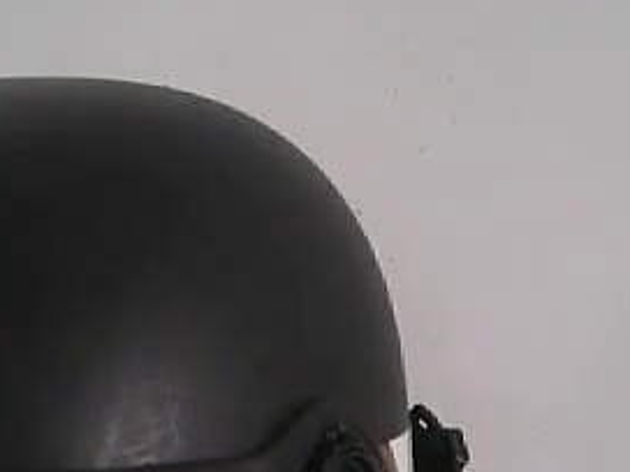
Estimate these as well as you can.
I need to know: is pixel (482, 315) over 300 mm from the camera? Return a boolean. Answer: True
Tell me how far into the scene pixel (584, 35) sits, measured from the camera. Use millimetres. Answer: 692 mm
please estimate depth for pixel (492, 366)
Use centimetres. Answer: 73.3 cm
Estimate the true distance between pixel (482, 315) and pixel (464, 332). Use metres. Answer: 0.018 m
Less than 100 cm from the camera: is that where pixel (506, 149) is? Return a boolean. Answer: True
